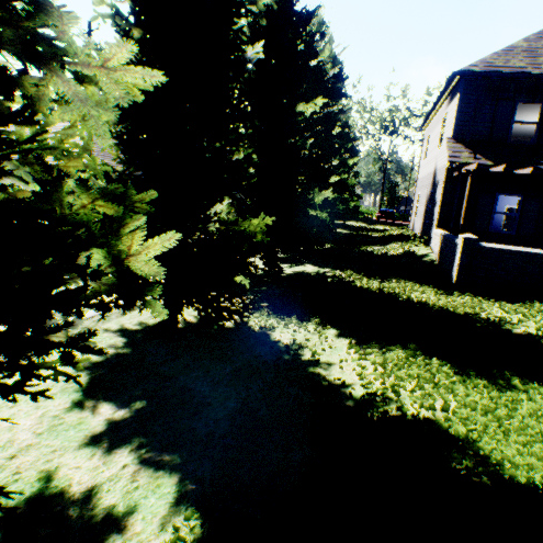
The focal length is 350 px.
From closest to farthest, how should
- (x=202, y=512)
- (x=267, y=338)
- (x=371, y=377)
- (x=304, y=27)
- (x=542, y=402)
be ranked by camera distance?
1. (x=202, y=512)
2. (x=542, y=402)
3. (x=371, y=377)
4. (x=267, y=338)
5. (x=304, y=27)

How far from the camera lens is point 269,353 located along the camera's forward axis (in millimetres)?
6902

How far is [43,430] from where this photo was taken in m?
4.60

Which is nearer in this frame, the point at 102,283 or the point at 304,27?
the point at 102,283

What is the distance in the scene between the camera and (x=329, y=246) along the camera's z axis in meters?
19.1

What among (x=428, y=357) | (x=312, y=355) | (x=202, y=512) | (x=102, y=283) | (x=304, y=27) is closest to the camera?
(x=102, y=283)

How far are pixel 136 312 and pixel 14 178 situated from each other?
5493mm

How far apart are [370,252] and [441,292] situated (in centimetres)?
593

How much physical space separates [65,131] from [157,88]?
2796 millimetres

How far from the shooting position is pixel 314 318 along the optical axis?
8590 millimetres

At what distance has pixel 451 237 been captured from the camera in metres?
11.0

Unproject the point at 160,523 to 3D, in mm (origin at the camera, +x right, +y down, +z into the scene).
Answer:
(-988, 2286, 3349)

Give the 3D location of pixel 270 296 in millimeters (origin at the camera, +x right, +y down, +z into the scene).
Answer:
(4, 747, 10526)

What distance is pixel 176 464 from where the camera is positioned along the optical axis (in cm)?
407

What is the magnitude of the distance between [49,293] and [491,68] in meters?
16.2

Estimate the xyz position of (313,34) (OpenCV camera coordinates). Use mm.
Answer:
(1938, -10821, 15636)

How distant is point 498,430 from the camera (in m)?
3.91

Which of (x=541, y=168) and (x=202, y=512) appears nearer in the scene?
(x=202, y=512)

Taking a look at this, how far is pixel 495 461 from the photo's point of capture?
3.56 metres

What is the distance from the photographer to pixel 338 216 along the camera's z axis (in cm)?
2210

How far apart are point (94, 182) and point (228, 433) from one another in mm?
4937

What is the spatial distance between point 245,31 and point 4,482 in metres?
7.83

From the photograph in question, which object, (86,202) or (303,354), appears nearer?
(86,202)
